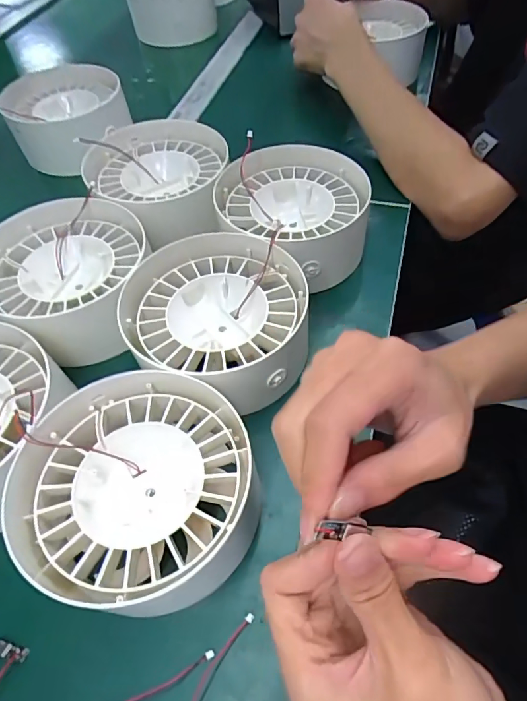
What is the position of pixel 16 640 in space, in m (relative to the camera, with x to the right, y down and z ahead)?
(-0.148, 0.176, 0.258)

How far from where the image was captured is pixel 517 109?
39.4 cm

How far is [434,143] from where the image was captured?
17.65 inches

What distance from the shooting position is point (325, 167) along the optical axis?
0.441 metres

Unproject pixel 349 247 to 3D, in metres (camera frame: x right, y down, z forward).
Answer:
(0.077, -0.090, 0.385)

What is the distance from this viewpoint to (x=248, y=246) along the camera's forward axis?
373 millimetres

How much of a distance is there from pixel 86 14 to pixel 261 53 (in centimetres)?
43.8

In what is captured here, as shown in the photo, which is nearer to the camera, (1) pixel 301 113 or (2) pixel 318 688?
(2) pixel 318 688

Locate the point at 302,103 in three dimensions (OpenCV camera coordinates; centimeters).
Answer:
(5.8, -34.5, 63.6)

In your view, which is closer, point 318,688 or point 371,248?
point 318,688

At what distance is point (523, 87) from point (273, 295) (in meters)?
0.303

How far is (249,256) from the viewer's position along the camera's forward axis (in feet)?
1.237

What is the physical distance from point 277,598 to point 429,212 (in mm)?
413

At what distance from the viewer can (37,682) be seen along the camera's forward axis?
0.244m

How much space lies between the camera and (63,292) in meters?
0.401

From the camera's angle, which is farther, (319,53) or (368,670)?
(319,53)

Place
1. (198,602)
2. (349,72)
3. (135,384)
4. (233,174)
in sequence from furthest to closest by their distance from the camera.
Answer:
(349,72)
(233,174)
(135,384)
(198,602)

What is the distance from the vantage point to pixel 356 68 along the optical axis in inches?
19.24

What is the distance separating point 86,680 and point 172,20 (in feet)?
2.866

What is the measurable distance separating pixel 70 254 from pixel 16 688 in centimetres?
32.9

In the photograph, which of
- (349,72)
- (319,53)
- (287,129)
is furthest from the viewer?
(287,129)

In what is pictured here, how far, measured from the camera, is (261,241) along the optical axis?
366mm

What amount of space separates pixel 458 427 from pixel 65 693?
0.861 ft
